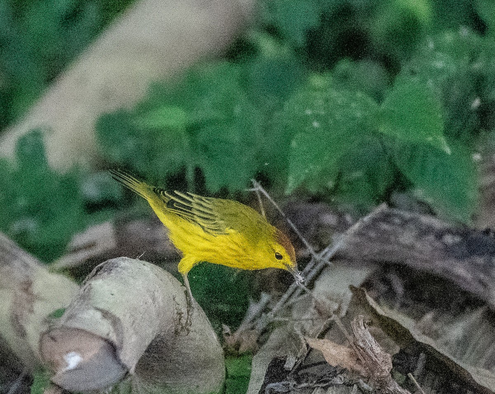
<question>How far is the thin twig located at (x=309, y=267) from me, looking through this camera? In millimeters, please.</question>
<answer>463 mm</answer>
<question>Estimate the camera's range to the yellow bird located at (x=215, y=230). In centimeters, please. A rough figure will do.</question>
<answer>41 cm</answer>
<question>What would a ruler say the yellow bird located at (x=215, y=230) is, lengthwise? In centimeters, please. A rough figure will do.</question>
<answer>12 cm</answer>
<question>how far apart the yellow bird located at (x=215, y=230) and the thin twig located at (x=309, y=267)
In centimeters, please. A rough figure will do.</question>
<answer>9 cm</answer>
